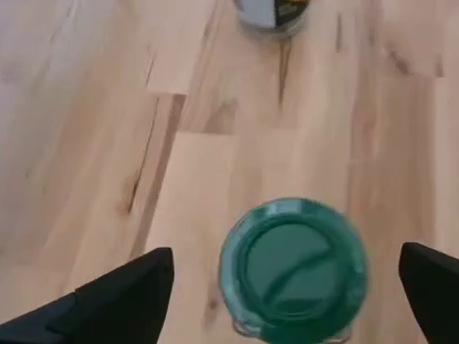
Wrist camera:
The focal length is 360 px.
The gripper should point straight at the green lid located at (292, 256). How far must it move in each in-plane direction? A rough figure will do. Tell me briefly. 1 mm right and 4 mm up to line up with the green lid located at (292, 256).
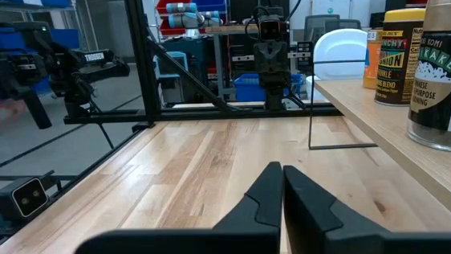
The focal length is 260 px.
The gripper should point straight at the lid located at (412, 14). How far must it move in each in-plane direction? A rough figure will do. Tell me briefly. 155 mm right and 75 mm up to line up with the lid located at (412, 14).
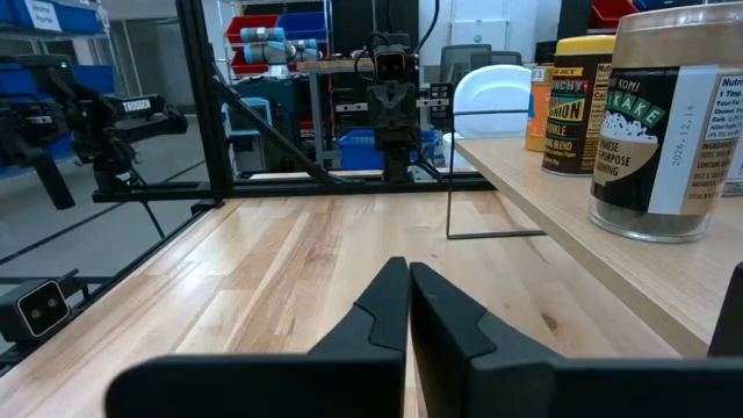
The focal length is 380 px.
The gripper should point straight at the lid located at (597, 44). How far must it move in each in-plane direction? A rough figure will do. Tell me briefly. 155 mm right and 75 mm up to line up with the lid located at (597, 44).
